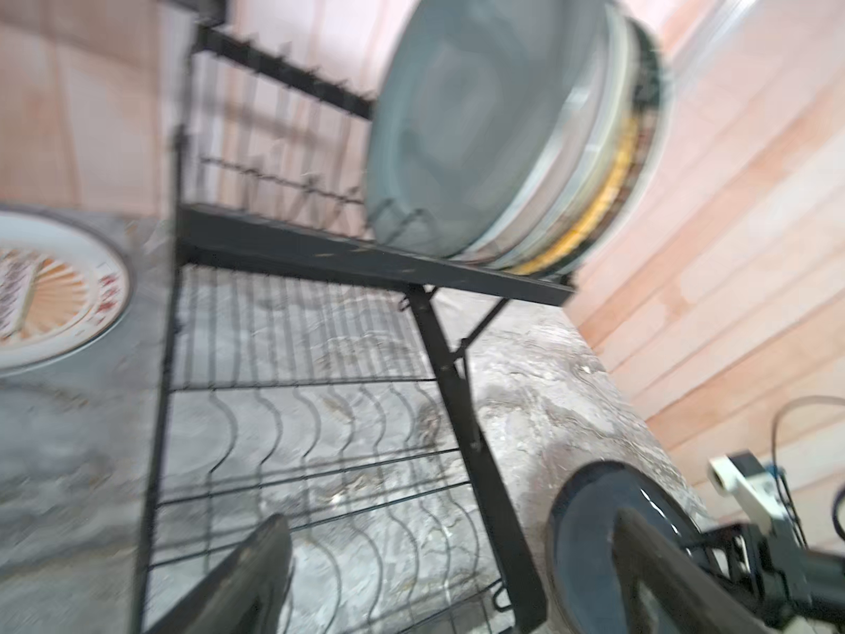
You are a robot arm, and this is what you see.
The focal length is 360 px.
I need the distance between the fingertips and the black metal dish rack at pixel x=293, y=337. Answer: about 38.2 cm
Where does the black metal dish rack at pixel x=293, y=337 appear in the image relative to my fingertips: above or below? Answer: above
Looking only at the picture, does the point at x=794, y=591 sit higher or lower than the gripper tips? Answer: lower
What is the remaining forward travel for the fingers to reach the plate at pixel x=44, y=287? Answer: about 24.8 cm
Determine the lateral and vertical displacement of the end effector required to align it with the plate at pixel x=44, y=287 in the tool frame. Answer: left by 36.7 cm, down by 2.6 cm
